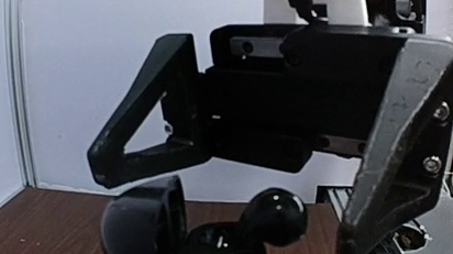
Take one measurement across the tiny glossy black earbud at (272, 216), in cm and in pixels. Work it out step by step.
True size ≈ 1.7 cm
Opposite edges: (241, 215), (307, 218)
Size in pixels = √((307 - 241)² + (218 - 215)²) = 66 px
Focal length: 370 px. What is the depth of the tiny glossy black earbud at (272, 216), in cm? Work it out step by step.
Distance from the camera = focal length · true size / size in pixels = 370 · 1.7 / 66 = 9.5 cm
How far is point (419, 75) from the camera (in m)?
0.103
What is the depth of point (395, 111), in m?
0.097
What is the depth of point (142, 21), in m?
0.755
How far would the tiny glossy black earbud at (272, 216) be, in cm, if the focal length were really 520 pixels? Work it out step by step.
Distance from the camera = focal length · true size / size in pixels = 520 · 1.7 / 66 = 13.4 cm
